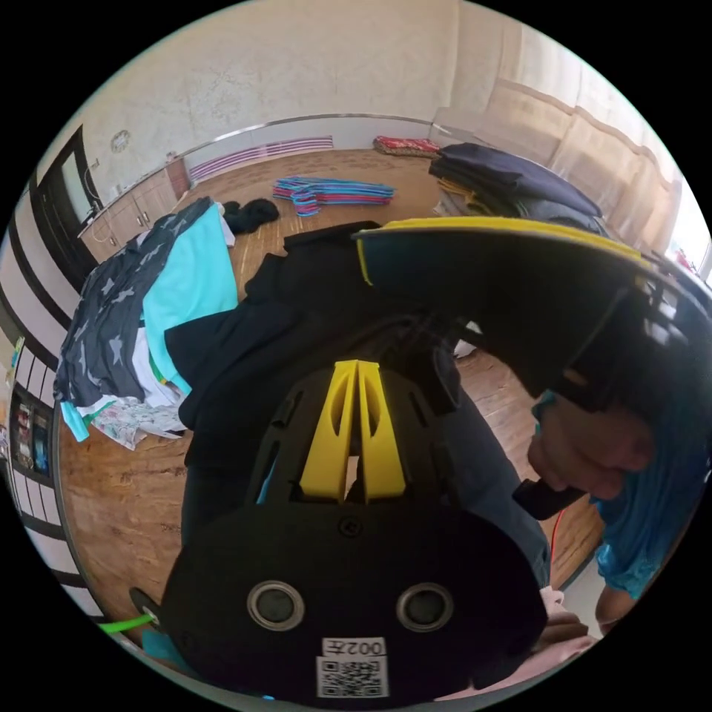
Question: the spot at pixel (x=225, y=380) further from lens than the spot at pixel (x=480, y=501)
Write 1 for yes and 0 for no.
Answer: 1

Question: At what distance from the camera does the spot at pixel (x=328, y=294) appear?
Answer: 15.9 in

Question: Estimate how far the spot at pixel (x=225, y=380) lies from the spot at pixel (x=410, y=342) in the physical scene.
Answer: 12.6 in

Question: What's the camera depth reading for the spot at pixel (x=235, y=203)?
Answer: 26.3 in

Question: The spot at pixel (x=442, y=384) and the spot at pixel (x=480, y=501): distance?
Answer: 5.6 in

Question: Estimate the camera's range to the spot at pixel (x=442, y=384).
Answer: 8.9 in

